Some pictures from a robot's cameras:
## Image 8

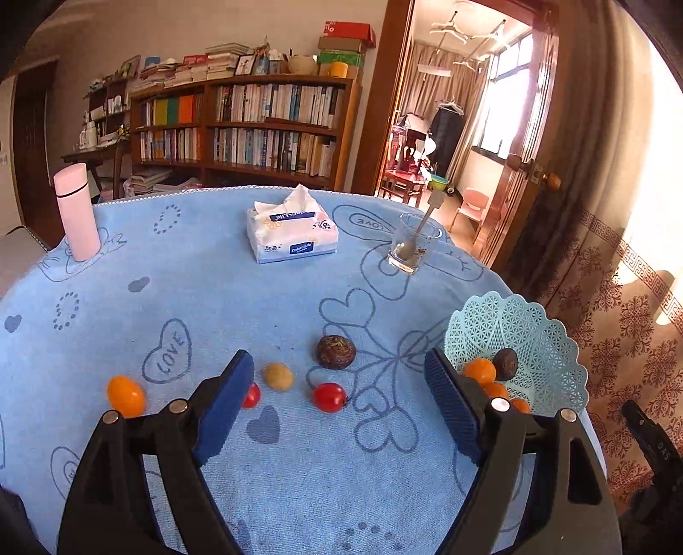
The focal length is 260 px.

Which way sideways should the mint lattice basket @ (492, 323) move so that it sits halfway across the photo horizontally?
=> Left.
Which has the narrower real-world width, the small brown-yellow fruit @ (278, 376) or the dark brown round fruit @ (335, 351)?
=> The small brown-yellow fruit.
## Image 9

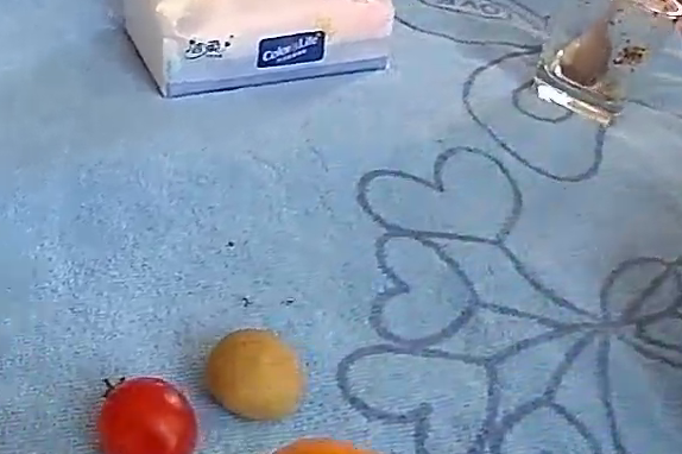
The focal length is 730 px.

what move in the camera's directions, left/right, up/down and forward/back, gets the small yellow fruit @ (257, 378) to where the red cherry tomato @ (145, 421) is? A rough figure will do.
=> 27 mm to the left / 9 mm down / 20 mm back.
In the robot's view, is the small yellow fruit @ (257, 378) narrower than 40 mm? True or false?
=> True.
